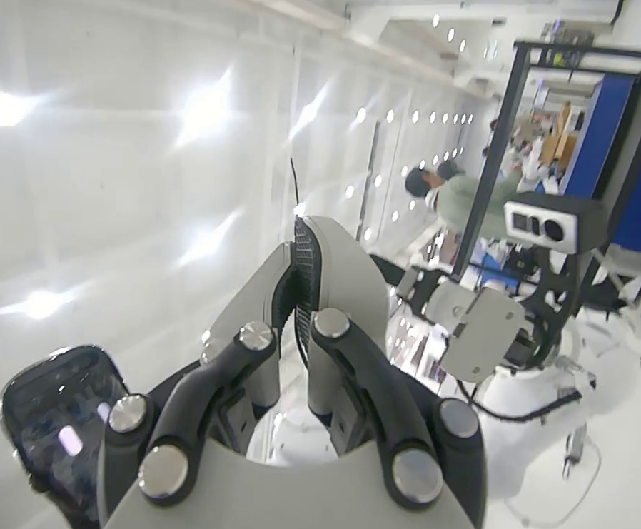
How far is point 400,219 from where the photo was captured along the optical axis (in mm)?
7273

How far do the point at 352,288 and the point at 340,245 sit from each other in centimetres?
1.4

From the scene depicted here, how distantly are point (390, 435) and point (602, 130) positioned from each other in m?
1.584

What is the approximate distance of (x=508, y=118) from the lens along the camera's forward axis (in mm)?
1031

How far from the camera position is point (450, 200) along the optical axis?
2.514 metres

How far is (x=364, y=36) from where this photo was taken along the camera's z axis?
182.05 inches

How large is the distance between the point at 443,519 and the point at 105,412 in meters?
0.543

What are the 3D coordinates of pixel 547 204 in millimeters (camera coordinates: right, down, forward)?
(176, -47, 272)

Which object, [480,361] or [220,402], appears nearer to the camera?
[220,402]

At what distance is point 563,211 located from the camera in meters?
0.257

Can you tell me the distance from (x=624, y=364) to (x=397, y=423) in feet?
1.294

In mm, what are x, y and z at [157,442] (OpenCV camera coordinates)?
(-31, 35, 65)

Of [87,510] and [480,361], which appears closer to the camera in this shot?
[480,361]

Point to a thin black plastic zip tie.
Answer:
(293, 185)

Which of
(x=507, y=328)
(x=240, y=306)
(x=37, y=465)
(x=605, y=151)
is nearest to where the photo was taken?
(x=240, y=306)

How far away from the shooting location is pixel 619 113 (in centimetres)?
115.8

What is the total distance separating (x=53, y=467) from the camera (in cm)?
40.2

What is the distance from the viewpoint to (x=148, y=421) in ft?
0.236
